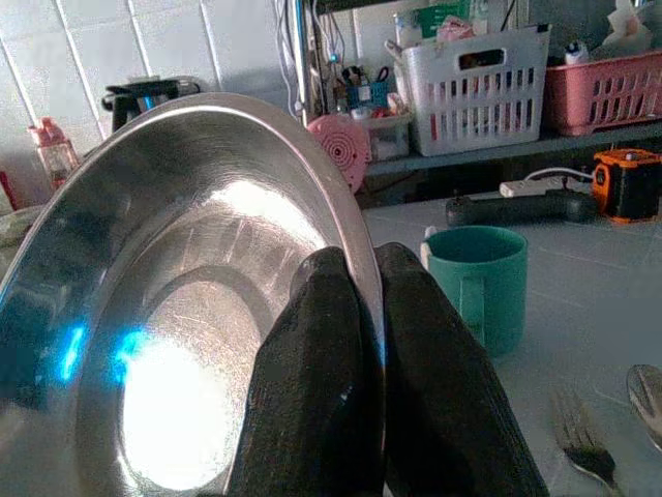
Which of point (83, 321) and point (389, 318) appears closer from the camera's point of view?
point (389, 318)

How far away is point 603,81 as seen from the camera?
70.1cm

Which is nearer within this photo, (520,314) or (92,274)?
(92,274)

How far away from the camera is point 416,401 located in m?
0.06

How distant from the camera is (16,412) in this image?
0.490 feet

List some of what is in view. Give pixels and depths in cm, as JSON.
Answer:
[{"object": "fork", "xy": [581, 444], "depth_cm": 24.6}]

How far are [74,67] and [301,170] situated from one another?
1292mm

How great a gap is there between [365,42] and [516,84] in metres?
0.41

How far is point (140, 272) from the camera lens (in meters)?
0.17

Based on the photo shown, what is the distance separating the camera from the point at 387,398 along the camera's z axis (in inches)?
2.62

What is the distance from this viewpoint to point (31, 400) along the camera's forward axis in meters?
0.15

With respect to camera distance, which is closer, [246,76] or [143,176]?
[143,176]

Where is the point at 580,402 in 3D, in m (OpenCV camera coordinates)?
(0.166, 0.105, 0.280)

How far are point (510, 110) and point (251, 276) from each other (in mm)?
726

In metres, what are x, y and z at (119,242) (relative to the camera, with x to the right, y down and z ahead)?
(-0.086, -0.001, 0.167)

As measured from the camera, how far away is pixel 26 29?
3.512 feet

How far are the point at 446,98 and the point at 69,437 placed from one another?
2.382 feet

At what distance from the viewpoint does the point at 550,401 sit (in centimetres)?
28.4
